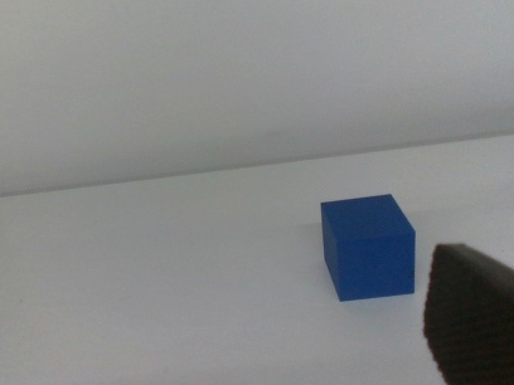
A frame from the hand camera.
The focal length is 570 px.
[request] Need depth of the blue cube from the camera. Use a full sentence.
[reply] Judging by eye, the blue cube is 37.1 centimeters from the camera.
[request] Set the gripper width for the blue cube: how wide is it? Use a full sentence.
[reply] The width across the blue cube works out to 6.3 centimeters.
